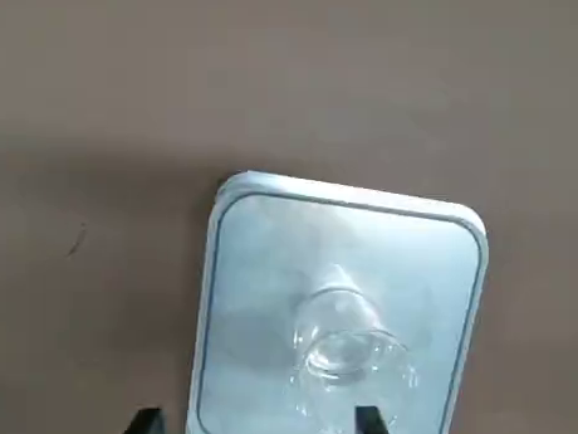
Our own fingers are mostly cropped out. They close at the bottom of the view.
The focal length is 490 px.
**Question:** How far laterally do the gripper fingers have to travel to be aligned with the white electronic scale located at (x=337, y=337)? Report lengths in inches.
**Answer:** Right 1.3 in.

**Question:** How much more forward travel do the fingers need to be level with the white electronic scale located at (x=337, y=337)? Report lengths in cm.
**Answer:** About 10.0 cm.

